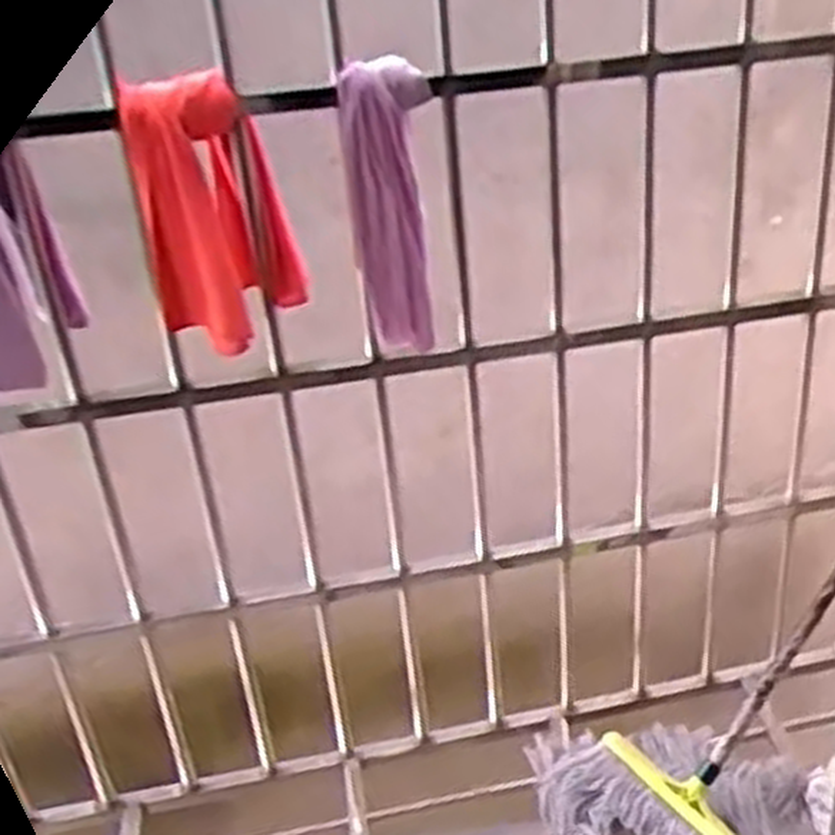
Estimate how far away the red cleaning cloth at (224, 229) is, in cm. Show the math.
Endpoints: (173, 77), (242, 354)
Actual span ≈ 30.5 cm
Span in pixels = sqrt((242 - 173)^2 + (354 - 77)^2) = 285 px
Focal length ≈ 1140 px
Depth = focal length * actual span / span in pixels = 1140 * 30.5 / 285 = 122.0 cm
